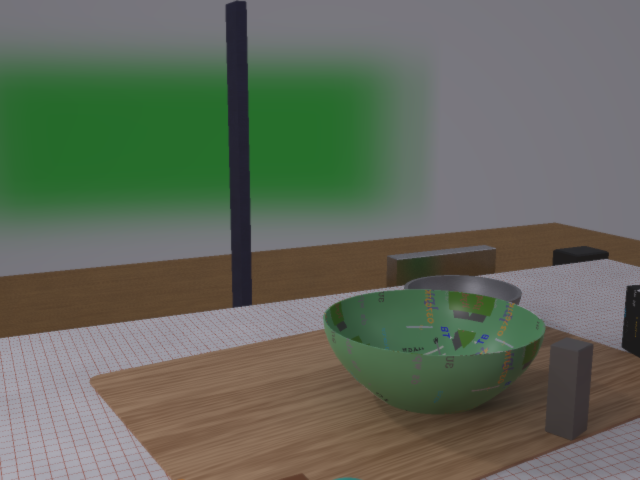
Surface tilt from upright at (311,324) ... 89°
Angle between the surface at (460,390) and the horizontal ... 56°
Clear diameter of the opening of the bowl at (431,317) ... 0.177 m
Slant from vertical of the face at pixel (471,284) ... 15°
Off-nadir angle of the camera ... 79°
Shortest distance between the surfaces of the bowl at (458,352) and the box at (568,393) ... 0.016 m
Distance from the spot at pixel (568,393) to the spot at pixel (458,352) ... 0.150 m
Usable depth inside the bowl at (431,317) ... 0.056 m
